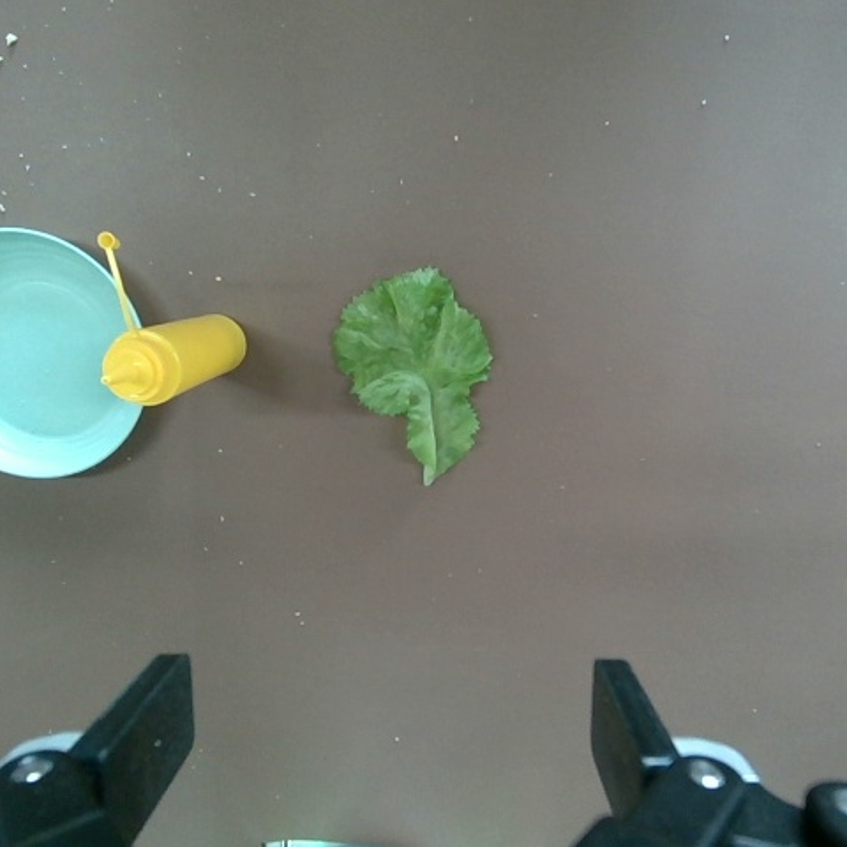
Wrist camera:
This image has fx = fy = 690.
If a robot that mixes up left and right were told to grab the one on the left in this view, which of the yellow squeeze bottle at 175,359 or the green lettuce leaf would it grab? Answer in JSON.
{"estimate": "the green lettuce leaf"}
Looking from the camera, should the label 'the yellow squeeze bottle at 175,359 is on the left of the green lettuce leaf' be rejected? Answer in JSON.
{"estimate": "no"}
